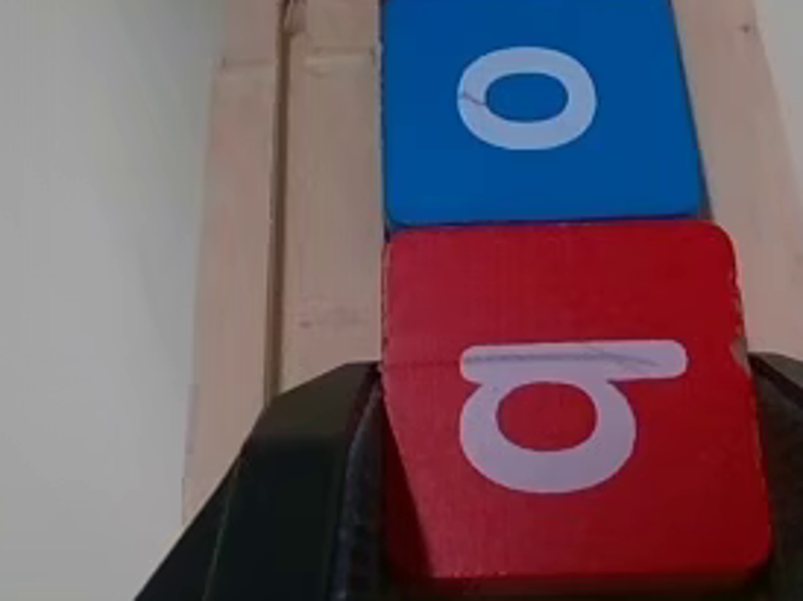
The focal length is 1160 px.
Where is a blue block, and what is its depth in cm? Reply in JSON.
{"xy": [537, 107], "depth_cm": 11.6}
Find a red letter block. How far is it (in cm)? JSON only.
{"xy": [570, 400], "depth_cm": 9.5}
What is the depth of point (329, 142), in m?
0.122
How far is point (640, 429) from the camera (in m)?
0.093
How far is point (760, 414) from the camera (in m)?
0.093
